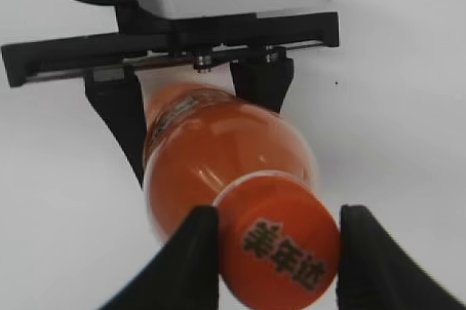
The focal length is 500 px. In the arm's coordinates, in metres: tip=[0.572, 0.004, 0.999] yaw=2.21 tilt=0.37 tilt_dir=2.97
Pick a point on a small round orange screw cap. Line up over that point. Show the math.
Small round orange screw cap: at (280, 256)
Spot straight below the gripper: (281, 244)
Error right in the image ≈ -0.002 m
Error up in the image ≈ 0.000 m
Image right, in the arm's axes = (cos(yaw), sin(yaw)) = (cos(2.21), sin(2.21)) = (-0.597, 0.803)
Image up, in the arm's axes = (-sin(yaw), cos(yaw)) = (-0.803, -0.597)
Move = error right * image right + error up * image up = -0.002 * (-0.597, 0.803) + 0.000 * (-0.803, -0.597) = (0.001, -0.002) m
Goal = tip + move = (0.572, 0.004) + (0.001, -0.002) = (0.573, 0.002) m
Distance to move = sqrt(0.001^2 + (-0.002)^2) = 0.002 m
Lined up before the move (within 0.02 m)? 0.002 < 0.02, so yes
